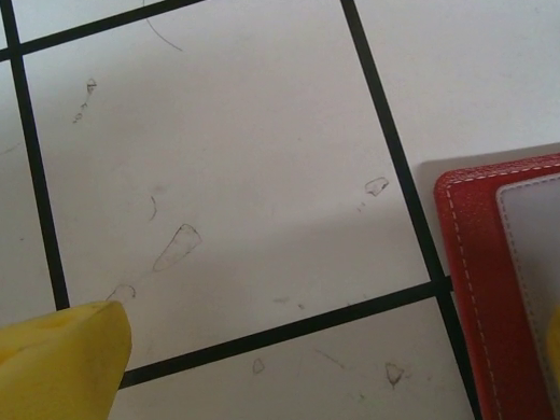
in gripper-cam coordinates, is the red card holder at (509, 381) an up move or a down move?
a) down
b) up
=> a)
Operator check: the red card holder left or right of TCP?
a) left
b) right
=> b)
